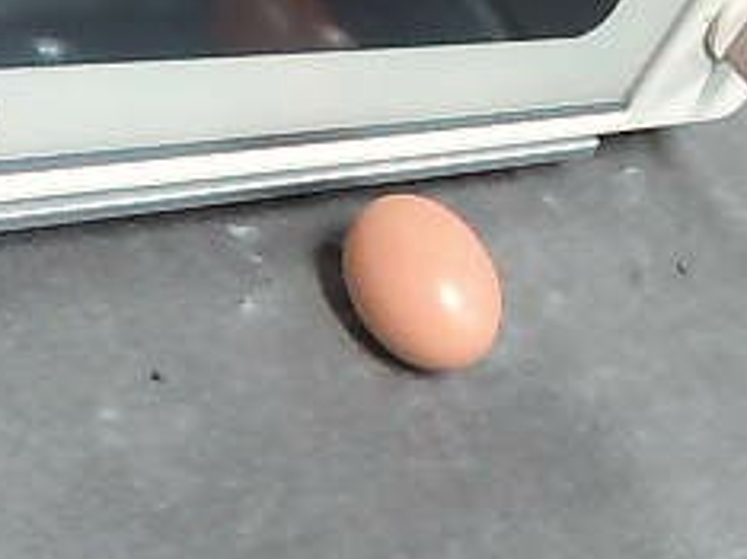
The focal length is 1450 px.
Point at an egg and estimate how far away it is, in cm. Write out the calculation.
Pixel: (416, 260)
Endpoints: (421, 199), (421, 368)
Size in pixels = 368 - 199 = 169 px
Physical size ≈ 5.1 cm
Depth = focal length * physical size / size in pixels = 1450 * 5.1 / 169 = 43.8 cm
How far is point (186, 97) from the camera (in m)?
0.391
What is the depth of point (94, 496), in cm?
37.6
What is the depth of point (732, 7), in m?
0.490
